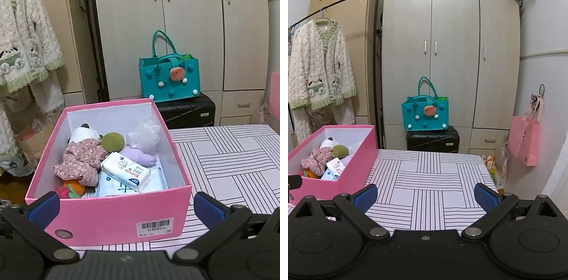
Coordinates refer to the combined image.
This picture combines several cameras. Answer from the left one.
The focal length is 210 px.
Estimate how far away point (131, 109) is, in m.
0.48
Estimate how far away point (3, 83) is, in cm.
74.3
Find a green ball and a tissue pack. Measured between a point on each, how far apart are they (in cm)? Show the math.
Green ball: at (112, 141), depth: about 41.7 cm
Tissue pack: at (126, 171), depth: about 36.7 cm
Offset across the image: about 5.9 cm
Depth offset = 41.7 - 36.7 = 5.0 cm
Straight-line distance = sqrt(offset across the image^2 + depth offset^2) = sqrt(5.9^2 + 5.0^2) = 7.7 cm
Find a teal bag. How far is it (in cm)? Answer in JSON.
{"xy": [169, 79], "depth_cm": 97.5}
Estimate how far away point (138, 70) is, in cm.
111.5
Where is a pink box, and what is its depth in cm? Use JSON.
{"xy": [111, 218], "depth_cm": 25.3}
